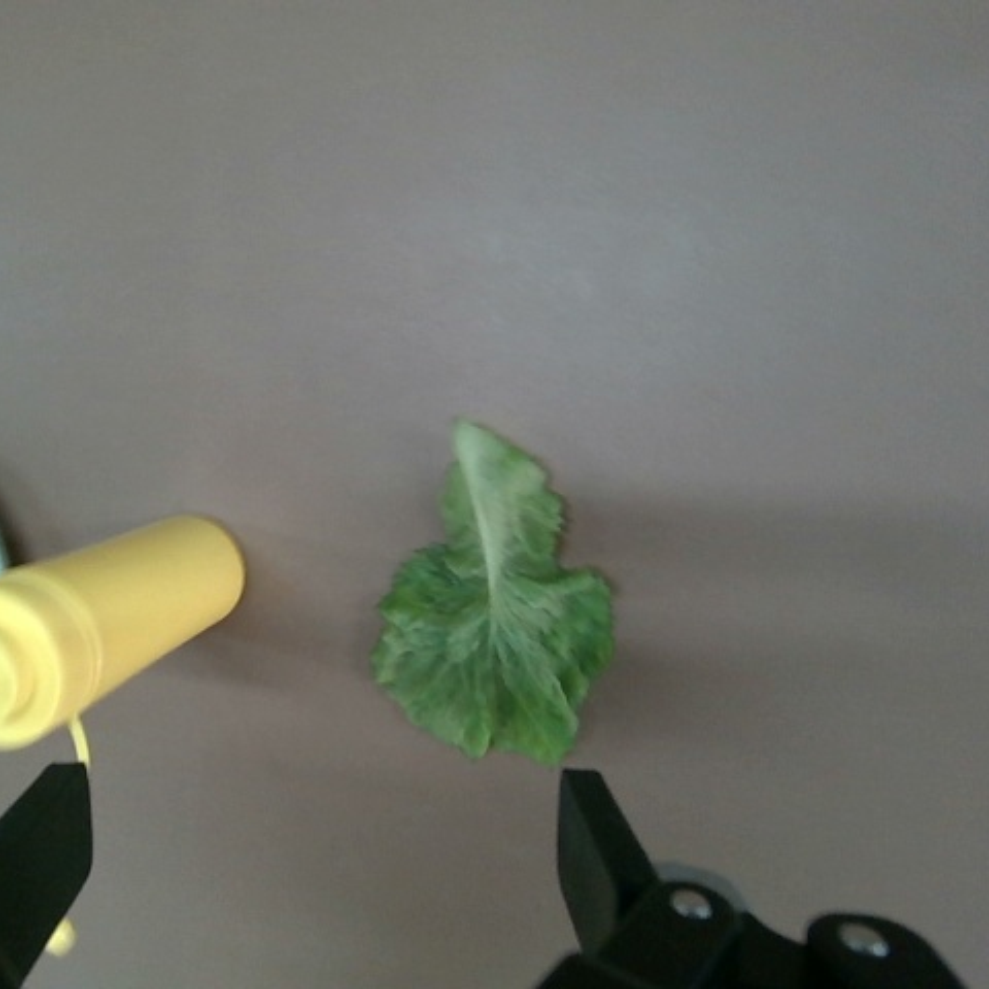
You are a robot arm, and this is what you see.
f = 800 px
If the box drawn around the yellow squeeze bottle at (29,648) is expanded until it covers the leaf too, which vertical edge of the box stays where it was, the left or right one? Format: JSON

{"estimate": "left"}

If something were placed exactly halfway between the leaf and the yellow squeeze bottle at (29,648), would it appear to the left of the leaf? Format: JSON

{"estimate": "yes"}

